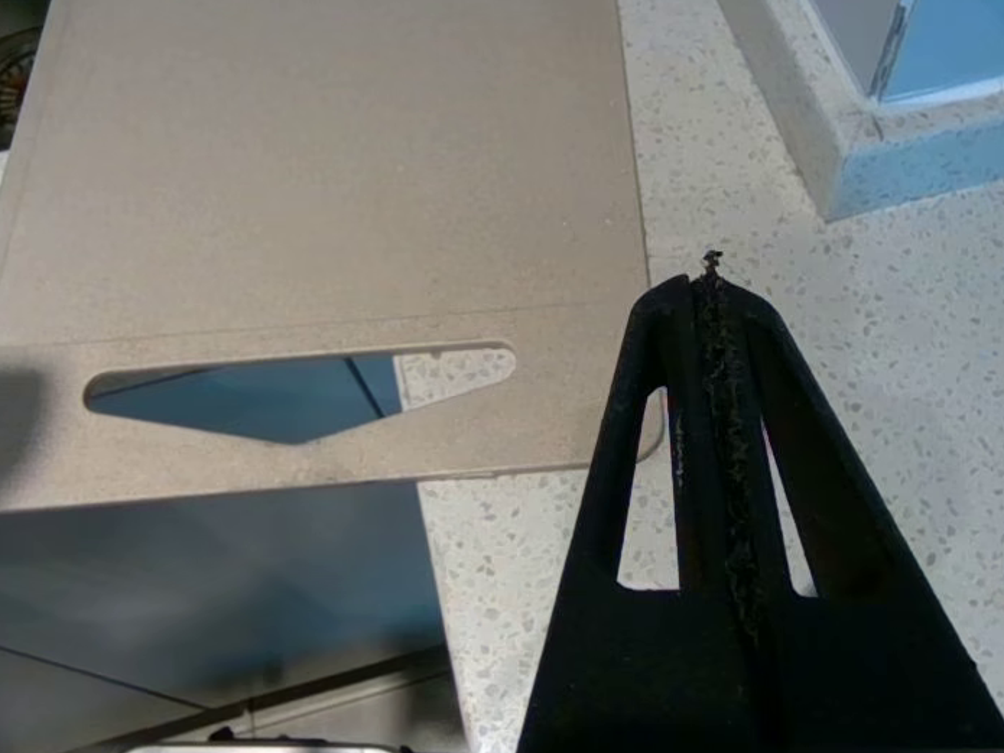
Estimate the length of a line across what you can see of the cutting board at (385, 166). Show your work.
Actual size ≈ 26.0 cm
Edges: (7, 166), (633, 166)
Apparent size = 633 − 7 = 626 px
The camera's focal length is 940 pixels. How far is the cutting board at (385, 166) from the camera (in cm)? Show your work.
Distance from the camera = focal length × actual size ÷ apparent size = 940 × 26.0 ÷ 626 = 39.0 cm
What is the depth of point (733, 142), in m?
0.38
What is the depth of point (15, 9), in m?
0.72
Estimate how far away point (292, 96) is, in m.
0.40
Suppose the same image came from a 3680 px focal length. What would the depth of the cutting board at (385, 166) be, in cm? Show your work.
Distance from the camera = focal length × actual size ÷ apparent size = 3680 × 26.0 ÷ 626 = 152.8 cm
